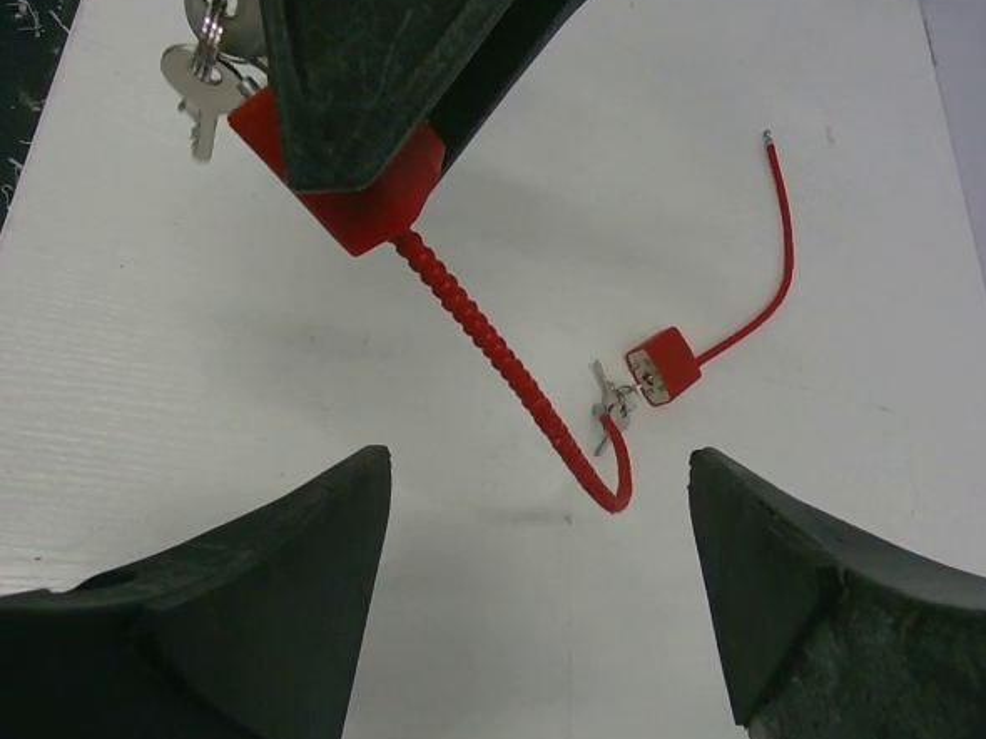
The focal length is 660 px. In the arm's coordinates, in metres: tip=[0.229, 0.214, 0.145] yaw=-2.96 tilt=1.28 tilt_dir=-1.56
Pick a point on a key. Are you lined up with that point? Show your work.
Key: at (209, 99)
Where the gripper would land, going straight down: (366, 534)
Gap right in the image ≈ -0.079 m
Gap up in the image ≈ 0.048 m
Image right, in the arm's axes = (cos(yaw), sin(yaw)) = (cos(-2.96), sin(-2.96)) = (-0.984, -0.181)
Image up, in the arm's axes = (-sin(yaw), cos(yaw)) = (0.181, -0.984)
Move = gap right · image right + gap up · image up = -0.079 · (-0.984, -0.181) + 0.048 · (0.181, -0.984) = (0.086, -0.033) m
Goal = tip + move = (0.229, 0.214) + (0.086, -0.033) = (0.315, 0.181) m
Distance to move = √(0.086² + (-0.033)²) = 0.092 m
Lined up (within 0.02 m)? 0.092 ≥ 0.02, so no
